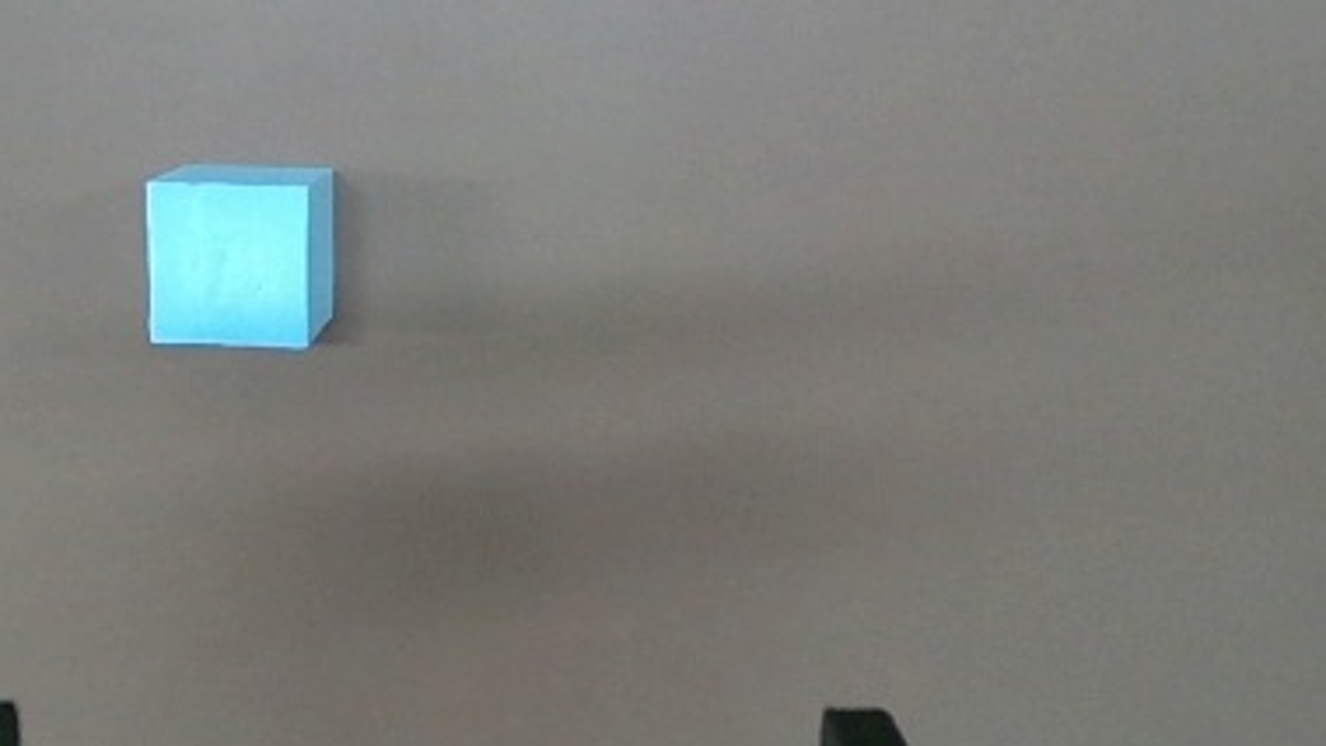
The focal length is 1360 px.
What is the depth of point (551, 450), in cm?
57.1
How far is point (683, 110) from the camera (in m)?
0.544
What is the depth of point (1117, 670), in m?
0.582
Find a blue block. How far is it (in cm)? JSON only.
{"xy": [239, 257], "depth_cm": 49.6}
